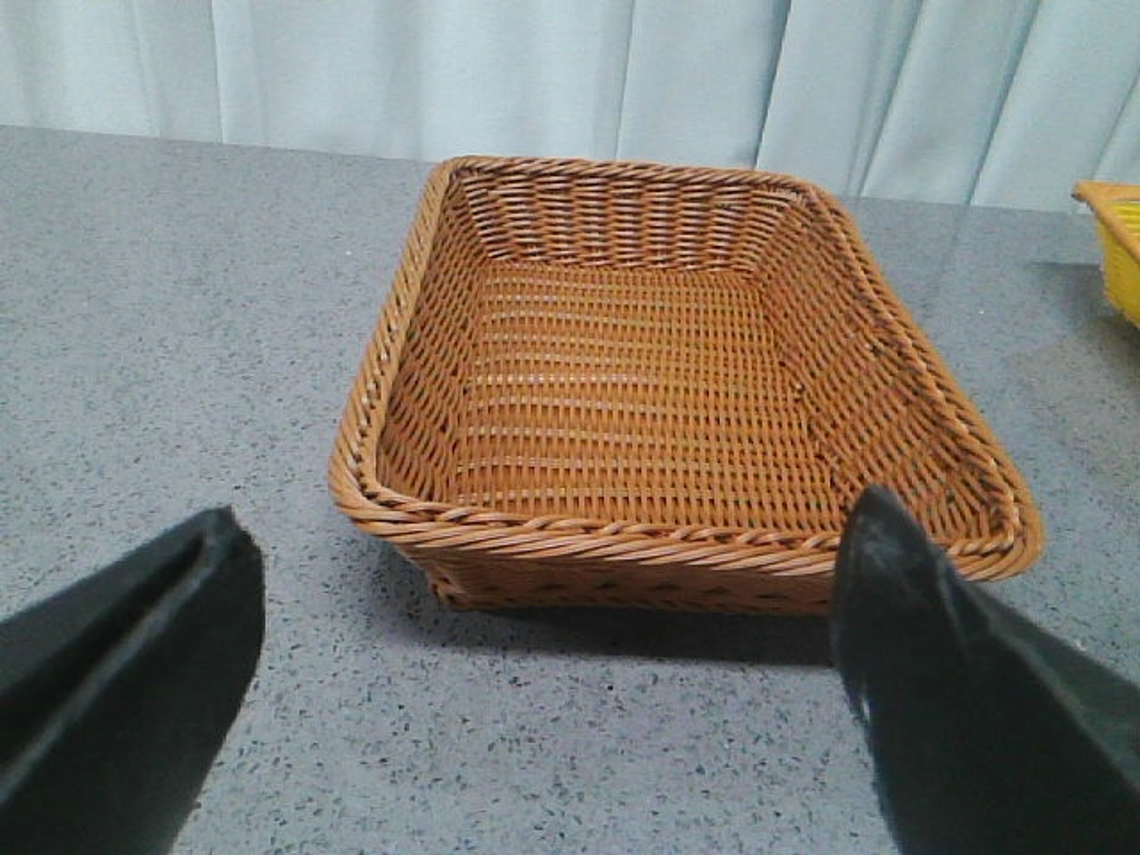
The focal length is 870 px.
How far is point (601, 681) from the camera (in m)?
0.306
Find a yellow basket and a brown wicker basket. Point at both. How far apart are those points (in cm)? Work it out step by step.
Yellow basket: at (1114, 203), depth ≈ 56.7 cm
Brown wicker basket: at (638, 378), depth ≈ 44.9 cm
Difference across the image ≈ 33.5 cm
Depth difference = 56.7 − 44.9 = 11.8 cm
Total distance = √(difference across the image² + depth difference²) = √(33.5² + 11.8²) = 35.5 cm
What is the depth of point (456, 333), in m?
0.442
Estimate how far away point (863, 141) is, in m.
0.710
